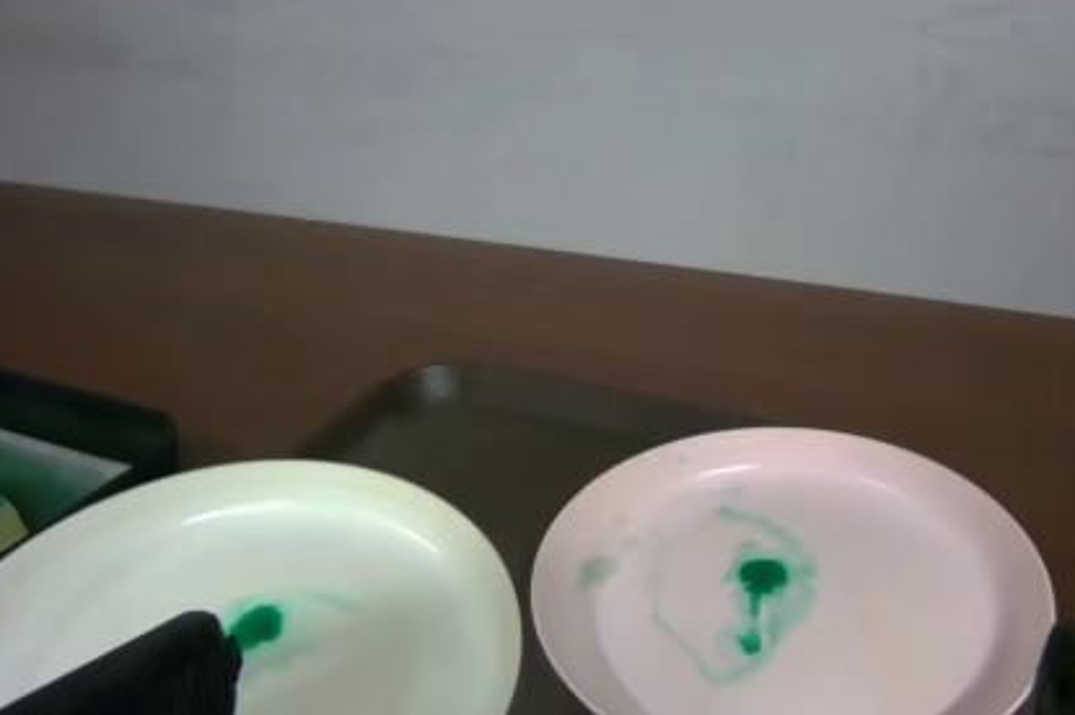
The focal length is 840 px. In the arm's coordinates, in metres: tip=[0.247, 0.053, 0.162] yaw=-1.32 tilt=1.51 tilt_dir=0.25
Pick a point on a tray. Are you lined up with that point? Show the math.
Tray: pixel (480, 408)
Spot straight below the gripper: below the picture
Offset right in the picture ≈ -0.083 m
Offset up in the picture ≈ 0.326 m
Picture right, in the arm's axes = (cos(yaw), sin(yaw)) = (cos(-1.32), sin(-1.32)) = (0.248, -0.969)
Picture up, in the arm's axes = (-sin(yaw), cos(yaw)) = (0.969, 0.248)
Move = offset right × picture right + offset up × picture up = -0.083 × (0.248, -0.969) + 0.326 × (0.969, 0.248) = (0.295, 0.161) m
New position = tip + move = (0.247, 0.053) + (0.295, 0.161) = (0.542, 0.214) m
Length of the move = √(0.295² + 0.161²) = 0.336 m
Lined up (within 0.02 m)? 0.336 ≥ 0.02, so no
